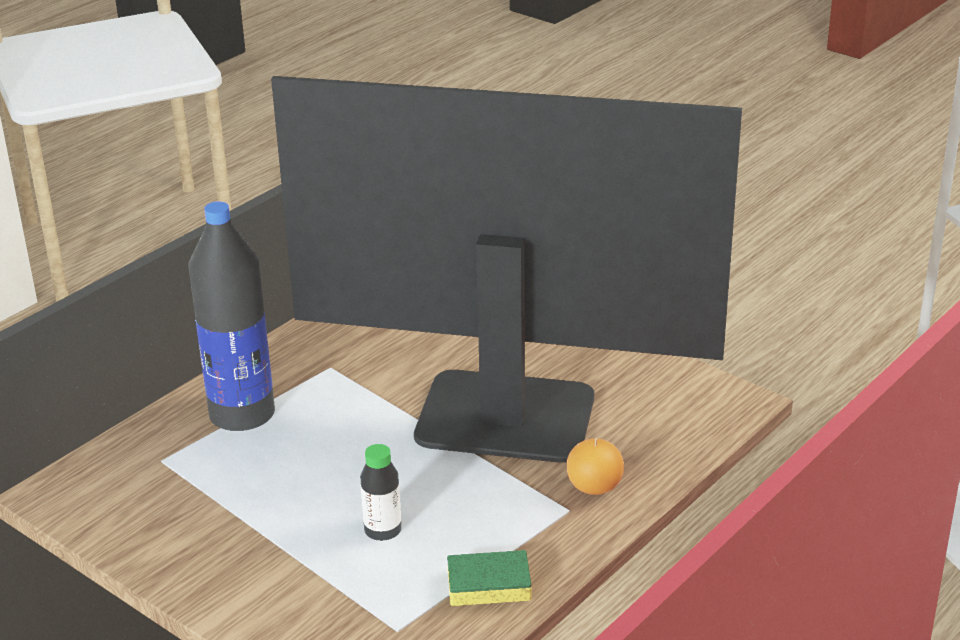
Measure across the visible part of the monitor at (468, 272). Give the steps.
Real span ≈ 55.4 cm
Opposite edges: (289, 260), (728, 290)
Span in pixels = √((728 - 289)² + (290 - 260)²) = 440 px
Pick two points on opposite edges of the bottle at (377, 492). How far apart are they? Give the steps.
Real span ≈ 4.5 cm
Opposite edges: (361, 493), (399, 491)
Span in pixels = √((399 - 361)² + (493 - 491)²) = 38 px
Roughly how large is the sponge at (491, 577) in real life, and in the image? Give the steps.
Real span ≈ 9.2 cm
Opposite edges: (448, 580), (529, 575)
Span in pixels = √((529 - 448)² + (580 - 575)²) = 81 px
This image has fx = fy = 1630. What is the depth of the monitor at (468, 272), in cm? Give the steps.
Distance from the camera = focal length · real span / span in pixels = 1630 · 55.4 / 440 = 205.2 cm
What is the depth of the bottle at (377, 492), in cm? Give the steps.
Distance from the camera = focal length · real span / span in pixels = 1630 · 4.5 / 38 = 193.0 cm
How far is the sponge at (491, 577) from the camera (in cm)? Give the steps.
Distance from the camera = focal length · real span / span in pixels = 1630 · 9.2 / 81 = 185.1 cm
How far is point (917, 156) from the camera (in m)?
4.043
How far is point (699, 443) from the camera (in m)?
2.100
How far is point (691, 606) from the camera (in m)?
1.533
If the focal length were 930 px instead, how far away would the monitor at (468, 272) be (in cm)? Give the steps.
Distance from the camera = focal length · real span / span in pixels = 930 · 55.4 / 440 = 117.1 cm
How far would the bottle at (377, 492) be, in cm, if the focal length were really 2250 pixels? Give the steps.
Distance from the camera = focal length · real span / span in pixels = 2250 · 4.5 / 38 = 266.4 cm
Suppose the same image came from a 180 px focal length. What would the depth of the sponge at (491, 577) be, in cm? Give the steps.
Distance from the camera = focal length · real span / span in pixels = 180 · 9.2 / 81 = 20.4 cm
